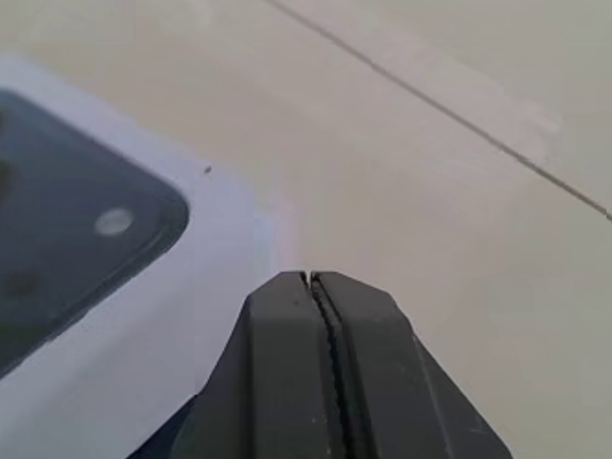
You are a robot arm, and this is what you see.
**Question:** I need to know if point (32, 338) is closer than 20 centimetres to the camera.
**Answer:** Yes.

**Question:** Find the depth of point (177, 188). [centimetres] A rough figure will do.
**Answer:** 14

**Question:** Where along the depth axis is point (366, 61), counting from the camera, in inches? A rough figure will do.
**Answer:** 9

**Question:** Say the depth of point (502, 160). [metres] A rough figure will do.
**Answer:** 0.22

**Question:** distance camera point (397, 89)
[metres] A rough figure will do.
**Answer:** 0.23

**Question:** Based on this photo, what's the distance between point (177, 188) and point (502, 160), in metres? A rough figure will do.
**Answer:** 0.12

